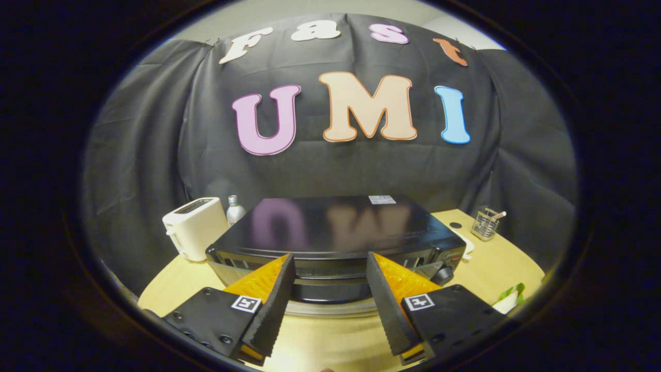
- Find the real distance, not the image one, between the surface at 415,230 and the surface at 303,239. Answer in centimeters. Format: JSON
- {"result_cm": 14.3}
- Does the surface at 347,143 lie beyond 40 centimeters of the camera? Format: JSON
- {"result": true}
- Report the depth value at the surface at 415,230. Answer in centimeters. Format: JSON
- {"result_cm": 19.8}
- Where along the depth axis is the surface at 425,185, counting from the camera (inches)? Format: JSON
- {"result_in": 24.9}
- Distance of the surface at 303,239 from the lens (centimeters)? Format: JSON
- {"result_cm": 19.2}
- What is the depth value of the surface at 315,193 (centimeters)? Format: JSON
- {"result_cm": 65.3}
